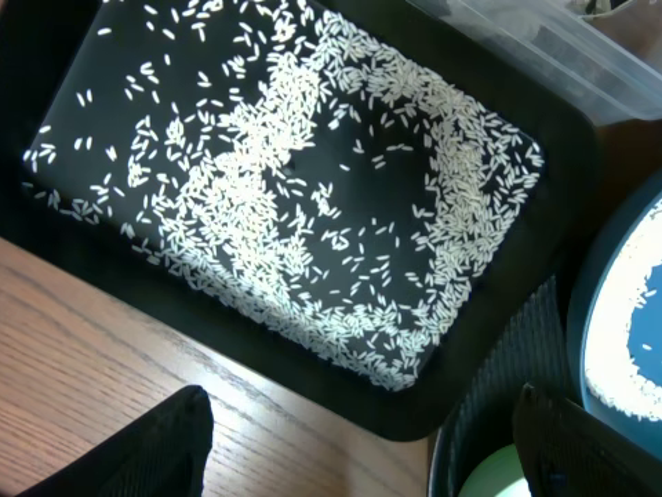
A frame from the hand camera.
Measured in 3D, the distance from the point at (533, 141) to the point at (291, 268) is 15.3cm.
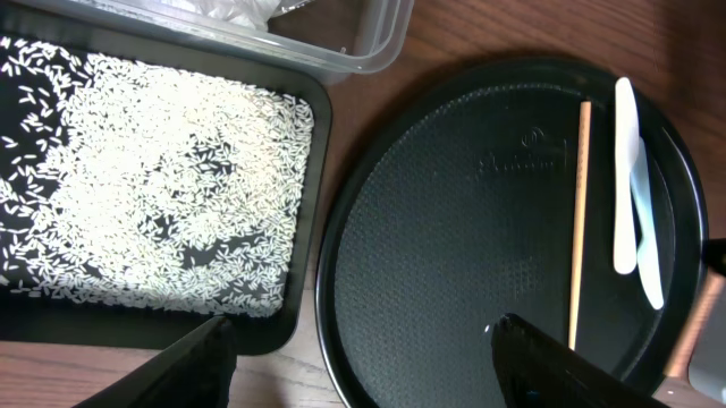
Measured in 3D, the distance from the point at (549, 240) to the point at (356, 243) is 17.1cm.
